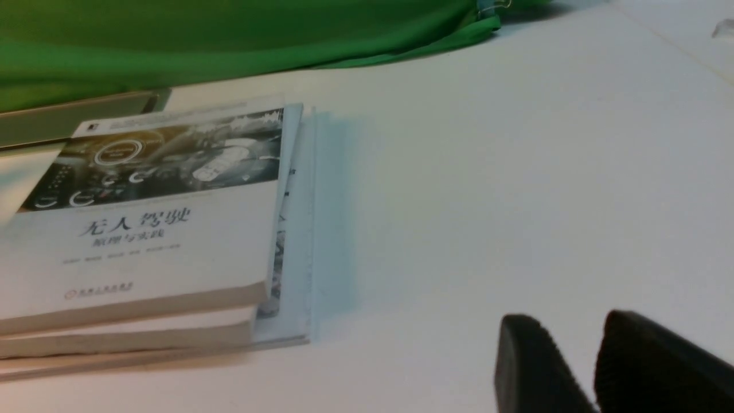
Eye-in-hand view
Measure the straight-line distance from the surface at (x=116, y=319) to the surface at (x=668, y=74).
44.3 cm
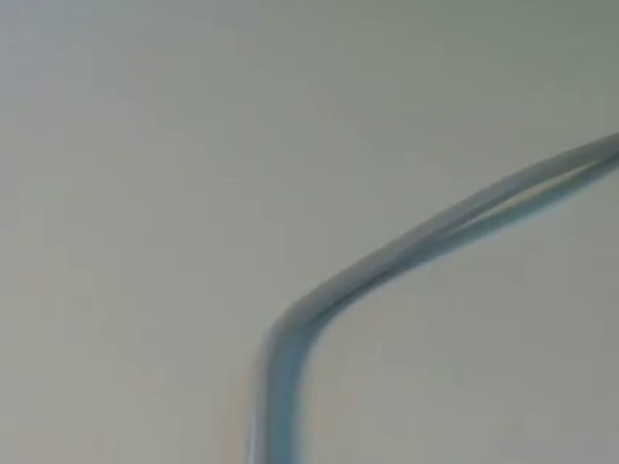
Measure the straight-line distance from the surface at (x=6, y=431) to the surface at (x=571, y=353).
14.5 cm
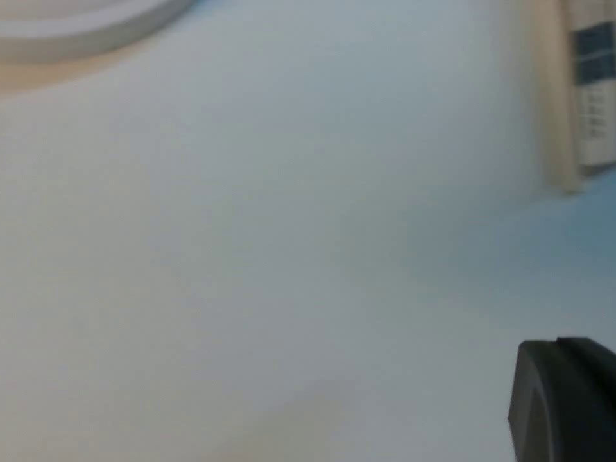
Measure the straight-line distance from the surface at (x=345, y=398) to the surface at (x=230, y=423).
4.5 cm
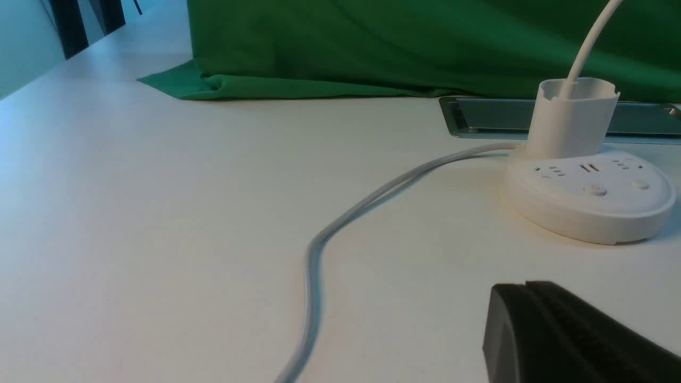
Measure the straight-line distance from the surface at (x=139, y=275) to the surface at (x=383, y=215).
19.7 cm
